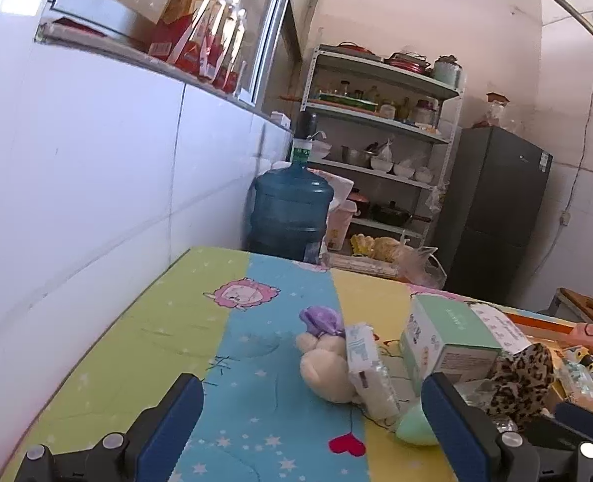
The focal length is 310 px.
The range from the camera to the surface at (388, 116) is 79.4 inches.
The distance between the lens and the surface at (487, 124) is 65.7 inches.
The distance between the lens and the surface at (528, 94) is 74.9 inches.
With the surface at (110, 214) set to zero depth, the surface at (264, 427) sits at -2.8 inches.
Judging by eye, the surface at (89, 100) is 7.4 inches from the camera.
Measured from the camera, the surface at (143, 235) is 13.3 inches away.
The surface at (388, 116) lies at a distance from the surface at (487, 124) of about 28.0 inches.
